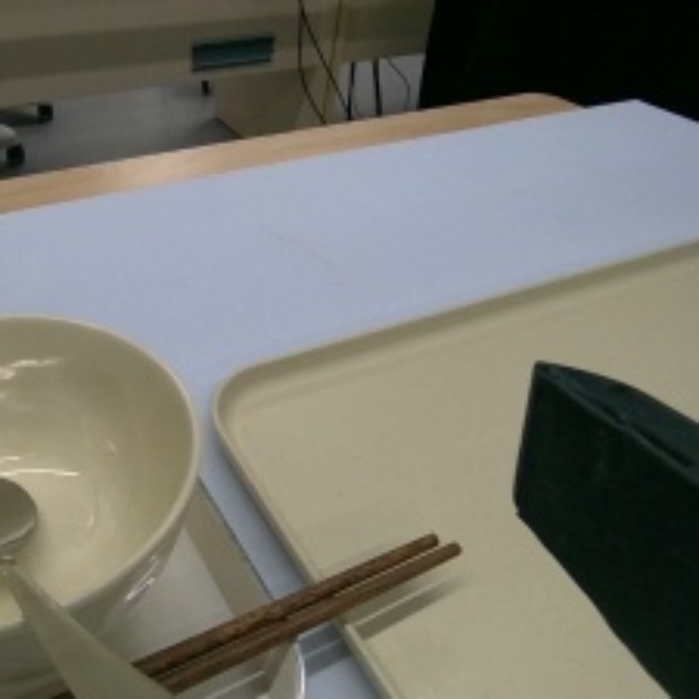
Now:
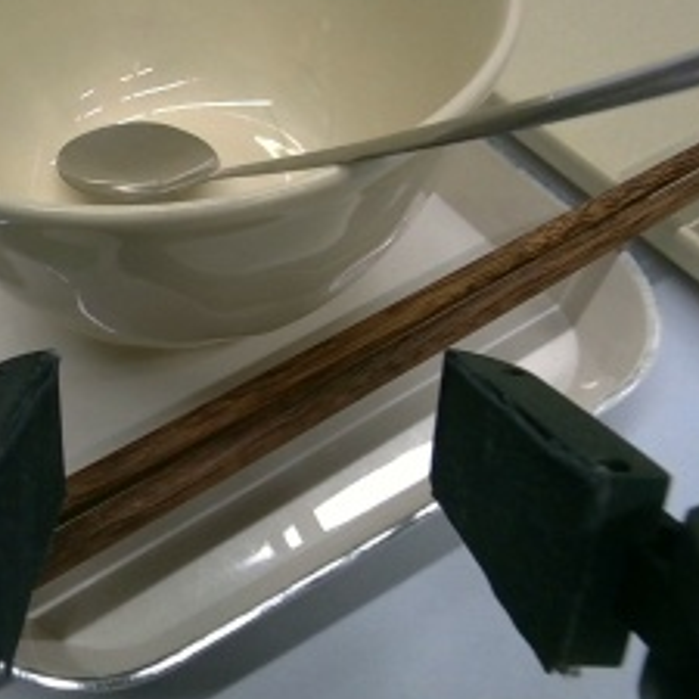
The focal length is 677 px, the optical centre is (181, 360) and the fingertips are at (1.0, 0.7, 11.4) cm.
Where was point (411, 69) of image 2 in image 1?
[163, 465]
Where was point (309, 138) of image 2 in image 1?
[102, 505]
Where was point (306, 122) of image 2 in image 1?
[102, 493]
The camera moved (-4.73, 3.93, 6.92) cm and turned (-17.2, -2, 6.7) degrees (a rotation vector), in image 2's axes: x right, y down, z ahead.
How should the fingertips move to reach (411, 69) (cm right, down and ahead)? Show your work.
In image 1: (163, 465)
Lens distortion: small
With the camera's turn undone = (163, 465) rotated by (17.2, 2, -6.7) degrees = (187, 261)
Disparity in x = 187 - 411 = -224 px
Pixels from centre = 187 - 181 = 6 px
Depth = (focal length × move right - pixels from centre × move ahead) / disparity = (677 × (-4.73) - 6 × 6.92) / (-224) = (-3202.21 - 41.52) / (-224) = -3243.73 / (-224) = 14.5 cm
Right of the camera = (x - centre x) × depth / focal length = (411 - 181) × 14.5 / 677 = 4.9 cm
Down from the camera = (y - centre y) × depth / focal length = (69 - 360) × 14.5 / 677 = -6.2 cm
Offset = (right, down, depth) - fingertips = (4.9, -6.2, 14.5) - (1.0, 0.7, 11.4) = (3.9, -6.9, 3.1) cm
Between the fingers? no
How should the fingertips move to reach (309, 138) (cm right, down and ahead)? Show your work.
In image 1: (102, 505)
Lens distortion: small
With the camera's turn undone = (102, 505) rotated by (17.2, 2, -6.7) degrees = (133, 306)
Disparity in x = 133 - 309 = -176 px
Pixels from centre = 133 - 181 = -48 px
Depth = (focal length × move right - pixels from centre × move ahead) / disparity = (677 × (-4.73) - (-48) × 6.92) / (-176) = (-3202.21 - (-332.16)) / (-176) = -2870.05 / (-176) = 16.3 cm
Right of the camera = (x - centre x) × depth / focal length = (309 - 181) × 16.3 / 677 = 3.1 cm
Down from the camera = (y - centre y) × depth / focal length = (138 - 360) × 16.3 / 677 = -5.3 cm
Offset = (right, down, depth) - fingertips = (3.1, -5.3, 16.3) - (1.0, 0.7, 11.4) = (2.1, -6.0, 4.9) cm
Between the fingers? no
